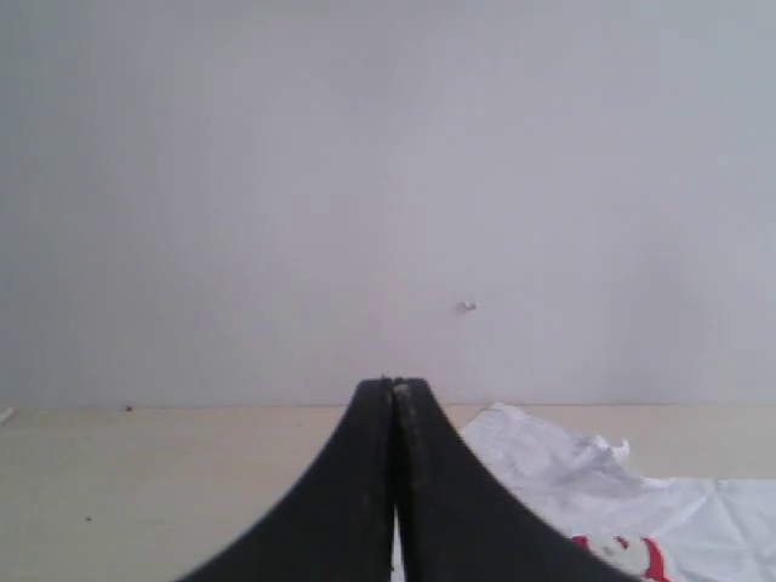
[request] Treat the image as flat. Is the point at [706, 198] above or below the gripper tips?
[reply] Above
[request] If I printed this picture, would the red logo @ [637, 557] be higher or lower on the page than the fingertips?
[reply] Lower
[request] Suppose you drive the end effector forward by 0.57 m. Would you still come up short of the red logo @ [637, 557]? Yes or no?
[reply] No
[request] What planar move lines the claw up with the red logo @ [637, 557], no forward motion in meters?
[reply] 0.191 m to the right / 0.299 m down
